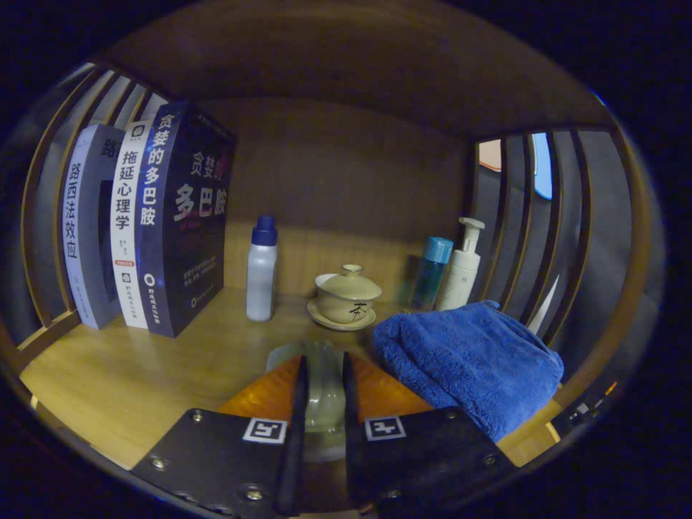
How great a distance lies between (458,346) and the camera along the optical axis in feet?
0.518

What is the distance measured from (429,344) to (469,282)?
20.0cm

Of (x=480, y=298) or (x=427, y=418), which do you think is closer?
(x=427, y=418)

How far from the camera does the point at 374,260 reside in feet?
1.234

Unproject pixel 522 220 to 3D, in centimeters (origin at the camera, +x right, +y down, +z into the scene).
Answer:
(24.9, -6.6, 25.7)

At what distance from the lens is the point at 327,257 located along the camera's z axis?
35.8 cm

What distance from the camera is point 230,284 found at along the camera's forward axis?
330mm

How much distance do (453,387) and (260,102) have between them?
17.72 inches

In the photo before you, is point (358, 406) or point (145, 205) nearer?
point (358, 406)

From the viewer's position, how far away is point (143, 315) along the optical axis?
0.537 ft

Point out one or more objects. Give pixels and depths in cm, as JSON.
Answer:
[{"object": "slim white bottle", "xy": [261, 270], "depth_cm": 23.6}, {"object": "teal bottle", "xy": [431, 272], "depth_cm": 32.1}, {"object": "folded blue towel", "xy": [472, 360], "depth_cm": 14.0}, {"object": "lidded tea bowl", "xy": [348, 295], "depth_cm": 24.8}, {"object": "small pale green cup", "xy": [321, 393], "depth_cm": 10.8}, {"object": "white pump bottle", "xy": [461, 267], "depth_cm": 31.6}]

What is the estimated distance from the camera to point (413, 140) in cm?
33.6

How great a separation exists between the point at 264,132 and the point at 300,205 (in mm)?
142

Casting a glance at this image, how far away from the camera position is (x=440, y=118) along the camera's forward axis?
0.302m

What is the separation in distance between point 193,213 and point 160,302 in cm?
10.7

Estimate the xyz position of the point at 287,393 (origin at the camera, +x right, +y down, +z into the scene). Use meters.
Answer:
(-0.026, 0.073, 0.092)

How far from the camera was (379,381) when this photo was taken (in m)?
0.107

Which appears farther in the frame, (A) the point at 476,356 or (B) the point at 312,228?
(B) the point at 312,228
